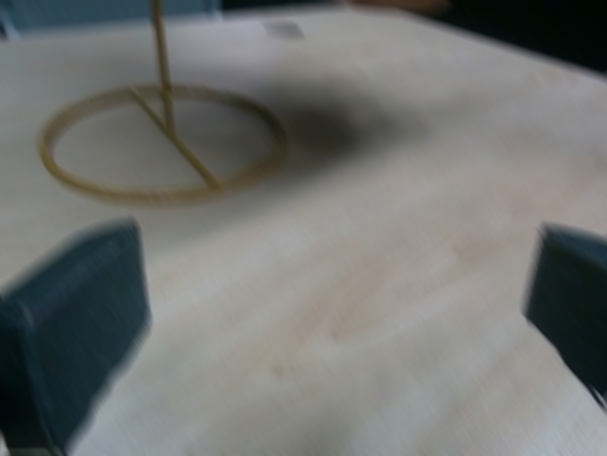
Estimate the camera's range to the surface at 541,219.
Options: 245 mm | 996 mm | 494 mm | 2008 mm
245 mm
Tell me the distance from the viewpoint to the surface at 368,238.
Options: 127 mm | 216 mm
216 mm
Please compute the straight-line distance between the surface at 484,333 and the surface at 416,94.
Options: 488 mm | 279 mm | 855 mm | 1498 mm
279 mm
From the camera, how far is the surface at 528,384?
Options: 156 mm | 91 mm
156 mm
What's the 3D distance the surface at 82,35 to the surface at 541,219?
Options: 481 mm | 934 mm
481 mm
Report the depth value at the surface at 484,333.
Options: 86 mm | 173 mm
173 mm
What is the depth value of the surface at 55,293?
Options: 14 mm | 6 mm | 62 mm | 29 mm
62 mm
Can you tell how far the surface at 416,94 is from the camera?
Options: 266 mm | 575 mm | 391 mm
391 mm
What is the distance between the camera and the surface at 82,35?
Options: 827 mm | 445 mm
445 mm
